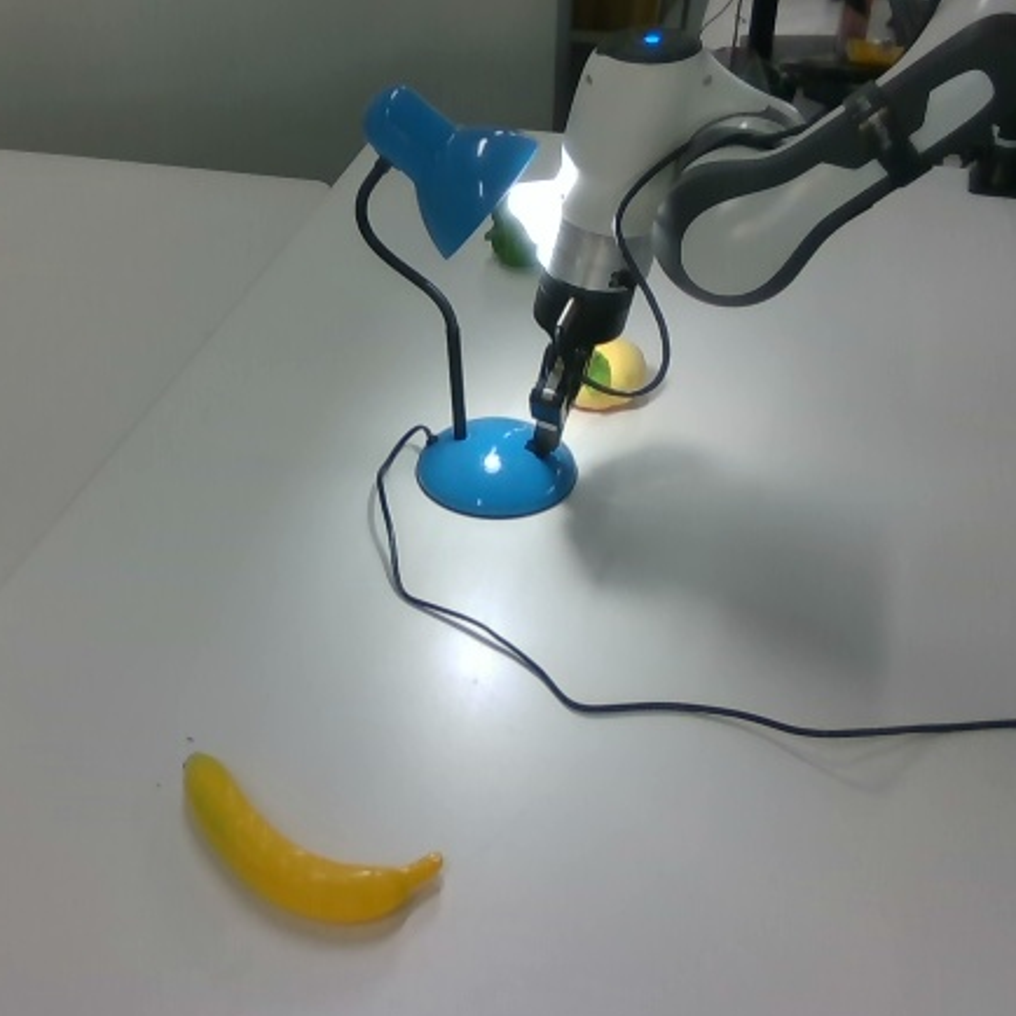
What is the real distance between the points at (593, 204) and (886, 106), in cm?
22.1
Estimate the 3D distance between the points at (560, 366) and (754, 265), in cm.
22.4
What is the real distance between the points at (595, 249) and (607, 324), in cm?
7.4
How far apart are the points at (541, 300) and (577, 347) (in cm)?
4.5
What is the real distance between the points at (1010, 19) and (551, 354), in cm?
40.0
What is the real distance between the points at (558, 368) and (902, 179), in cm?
31.0
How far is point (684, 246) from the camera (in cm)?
92.9
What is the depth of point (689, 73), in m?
0.96
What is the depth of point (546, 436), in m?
1.19
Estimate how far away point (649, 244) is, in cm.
104.7
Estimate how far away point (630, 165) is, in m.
0.99
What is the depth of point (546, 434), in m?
1.19
